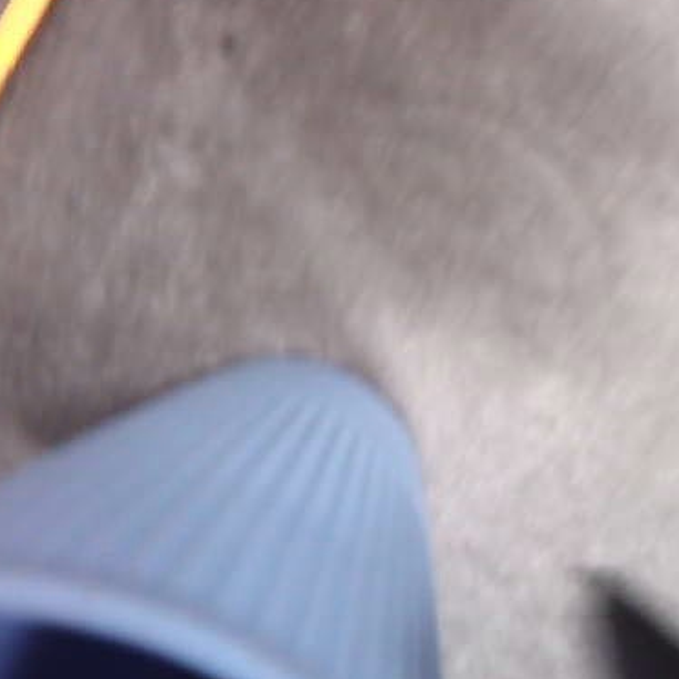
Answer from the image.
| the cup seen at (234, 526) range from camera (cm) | 12.8 |
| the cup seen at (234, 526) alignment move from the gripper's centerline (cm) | 3.6 to the left and 0.8 up |
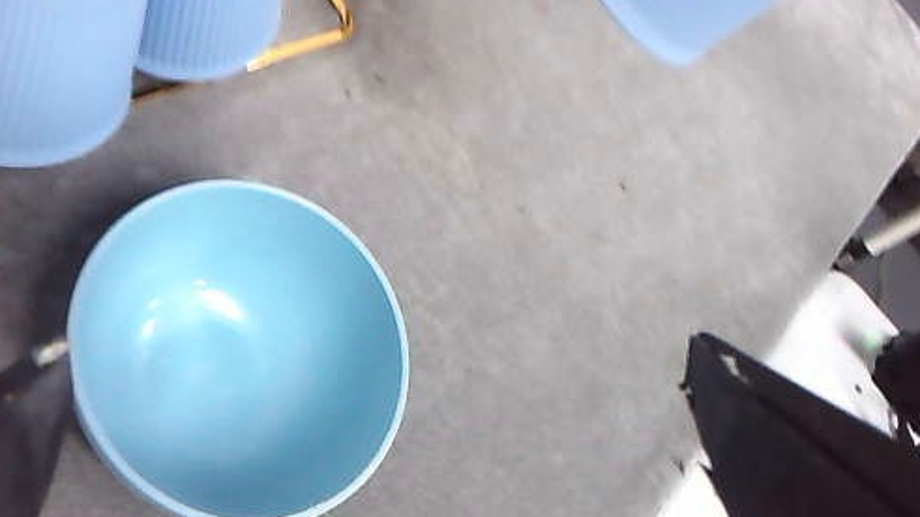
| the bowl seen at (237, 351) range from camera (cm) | 33.5 |
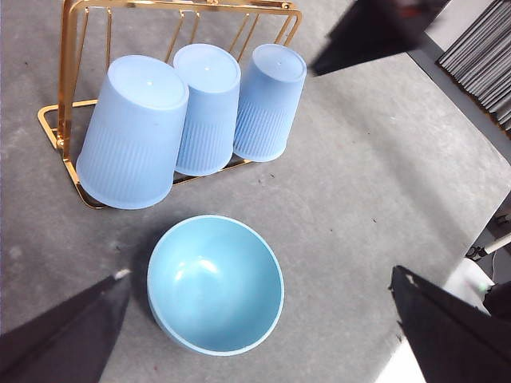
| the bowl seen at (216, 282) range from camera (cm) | 35.3 |
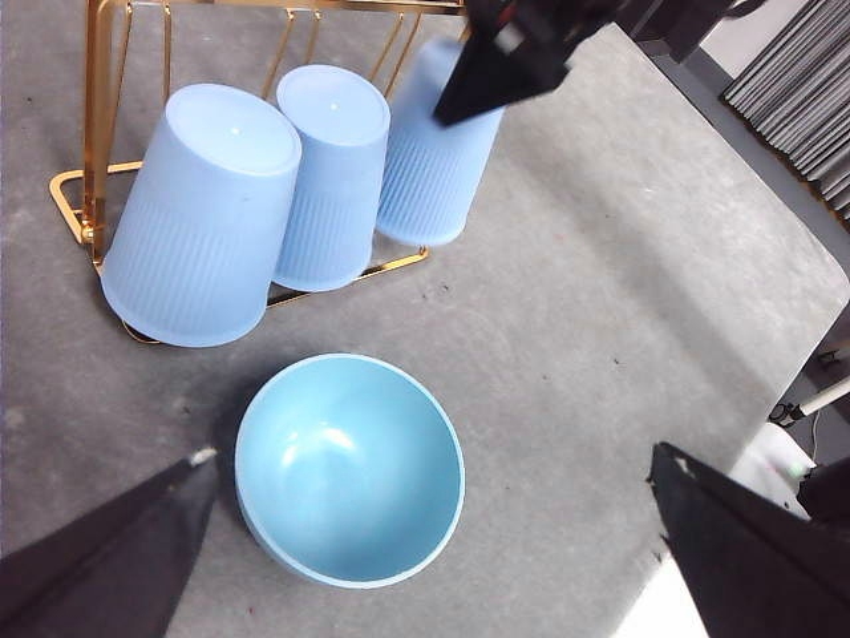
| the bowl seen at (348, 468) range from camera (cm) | 35.0 |
